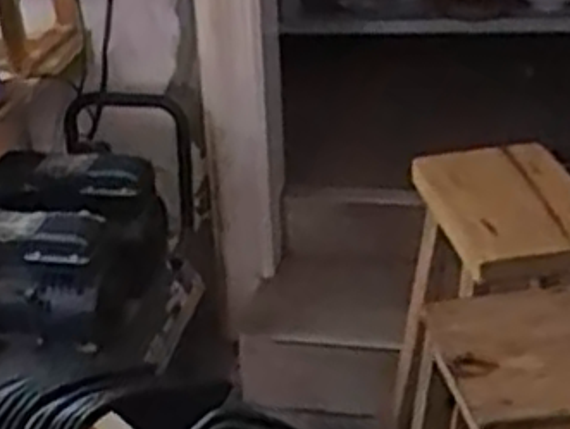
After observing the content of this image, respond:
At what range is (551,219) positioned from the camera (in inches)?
58.50

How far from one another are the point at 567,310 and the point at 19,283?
774 millimetres

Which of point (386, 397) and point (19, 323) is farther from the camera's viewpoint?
point (386, 397)

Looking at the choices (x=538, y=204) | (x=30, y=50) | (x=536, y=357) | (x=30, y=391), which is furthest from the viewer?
(x=30, y=50)

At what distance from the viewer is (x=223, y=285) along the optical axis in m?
2.174

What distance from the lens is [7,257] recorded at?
61.09 inches

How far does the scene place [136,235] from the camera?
5.501 feet

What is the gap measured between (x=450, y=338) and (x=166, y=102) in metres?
0.997

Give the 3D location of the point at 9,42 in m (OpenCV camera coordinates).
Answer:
(-0.489, -0.307, 1.840)

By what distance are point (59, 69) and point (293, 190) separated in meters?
0.591

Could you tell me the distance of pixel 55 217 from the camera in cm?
160.5

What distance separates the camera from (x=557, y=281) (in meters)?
1.353

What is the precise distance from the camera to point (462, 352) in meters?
1.186

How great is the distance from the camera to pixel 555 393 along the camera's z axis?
1123 millimetres

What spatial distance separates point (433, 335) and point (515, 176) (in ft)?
1.283

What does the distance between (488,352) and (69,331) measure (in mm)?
652

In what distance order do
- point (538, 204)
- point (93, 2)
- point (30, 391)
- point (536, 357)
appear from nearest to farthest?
point (30, 391) < point (536, 357) < point (538, 204) < point (93, 2)

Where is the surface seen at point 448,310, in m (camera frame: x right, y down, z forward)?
(0.193, 0.115, 1.278)

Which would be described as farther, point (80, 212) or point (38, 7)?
point (38, 7)

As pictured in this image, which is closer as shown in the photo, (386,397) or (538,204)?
(538,204)

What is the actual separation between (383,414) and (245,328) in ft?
1.073

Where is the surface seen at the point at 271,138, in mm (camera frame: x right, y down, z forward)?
(-31, -163, 2285)

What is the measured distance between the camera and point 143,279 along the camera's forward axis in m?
1.619
